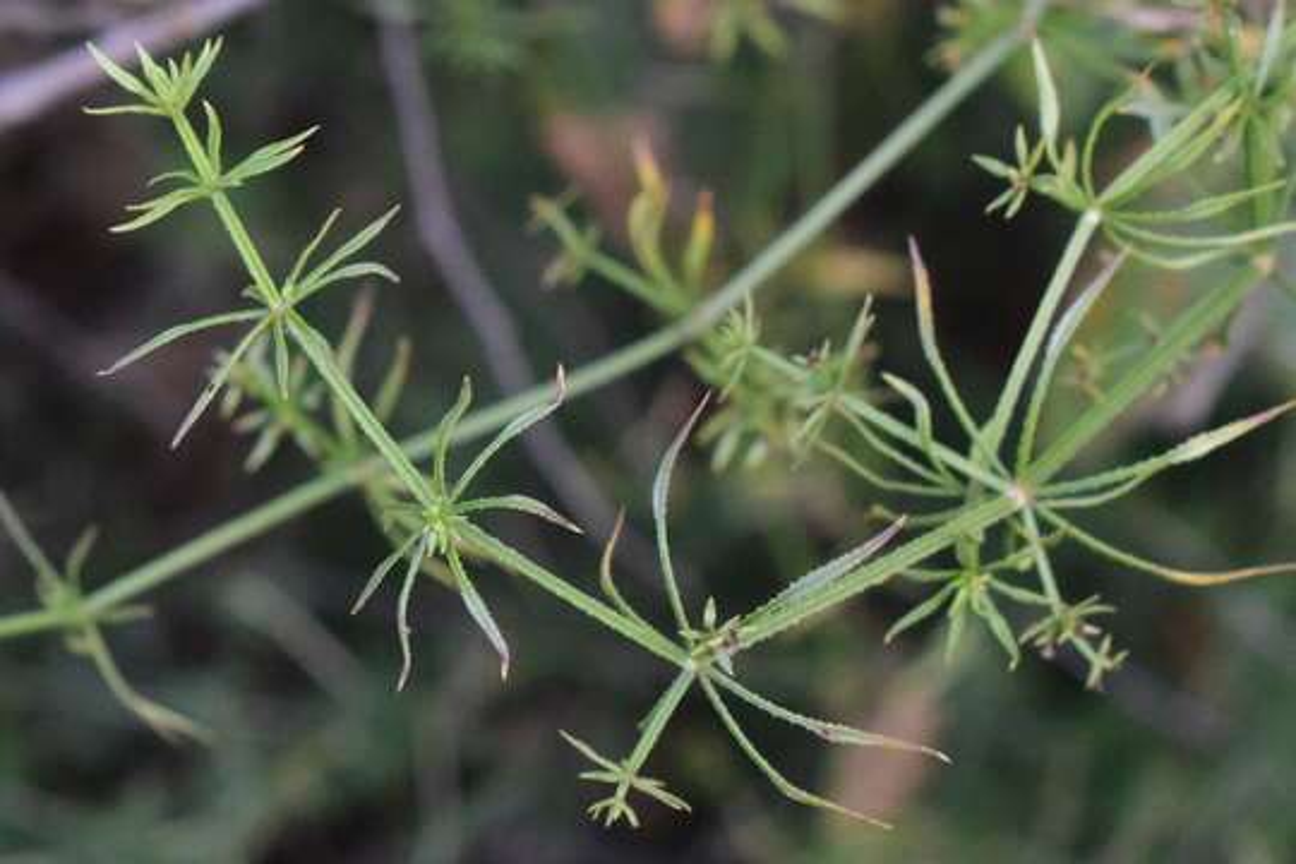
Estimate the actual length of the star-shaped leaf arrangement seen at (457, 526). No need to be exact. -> In real life, the star-shaped leaf arrangement seen at (457, 526) is about 1 in long.
